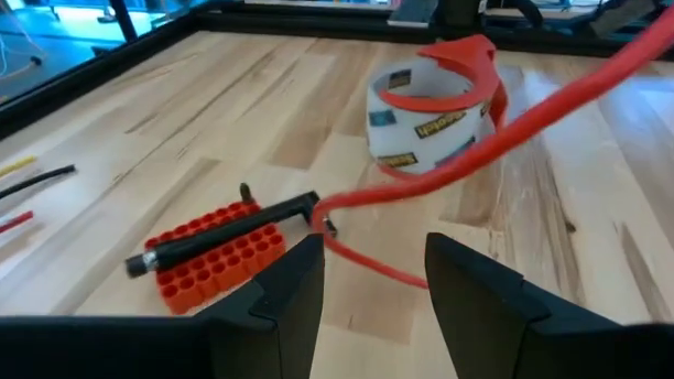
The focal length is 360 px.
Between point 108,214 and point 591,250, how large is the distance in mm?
290

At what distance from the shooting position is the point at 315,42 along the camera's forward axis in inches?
18.30

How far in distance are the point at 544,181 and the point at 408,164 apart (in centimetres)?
9.3

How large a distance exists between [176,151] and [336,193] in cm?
13.9

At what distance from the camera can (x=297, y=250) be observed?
0.296 ft

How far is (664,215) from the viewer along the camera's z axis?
212 mm

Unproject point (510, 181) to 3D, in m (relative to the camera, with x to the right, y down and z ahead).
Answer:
(0.117, -0.006, 0.240)

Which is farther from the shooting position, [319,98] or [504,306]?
[319,98]

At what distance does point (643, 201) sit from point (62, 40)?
420.1 cm

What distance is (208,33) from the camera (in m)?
0.510

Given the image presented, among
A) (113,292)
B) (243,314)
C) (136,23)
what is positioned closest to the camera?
(243,314)

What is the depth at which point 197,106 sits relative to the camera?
34.0 cm

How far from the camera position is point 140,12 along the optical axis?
3276 millimetres

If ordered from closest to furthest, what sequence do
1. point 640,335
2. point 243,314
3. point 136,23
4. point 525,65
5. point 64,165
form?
point 640,335 < point 243,314 < point 64,165 < point 525,65 < point 136,23

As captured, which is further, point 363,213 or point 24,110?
point 24,110

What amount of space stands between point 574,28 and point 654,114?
150mm

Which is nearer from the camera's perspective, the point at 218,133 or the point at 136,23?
the point at 218,133

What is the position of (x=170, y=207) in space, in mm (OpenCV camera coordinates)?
(-109, 12, 231)

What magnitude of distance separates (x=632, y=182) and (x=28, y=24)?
4.847 metres

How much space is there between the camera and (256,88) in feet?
1.199

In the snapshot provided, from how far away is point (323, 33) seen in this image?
47.4 cm

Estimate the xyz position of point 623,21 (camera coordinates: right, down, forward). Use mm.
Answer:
(297, -174, 367)

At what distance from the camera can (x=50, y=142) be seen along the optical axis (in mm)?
299
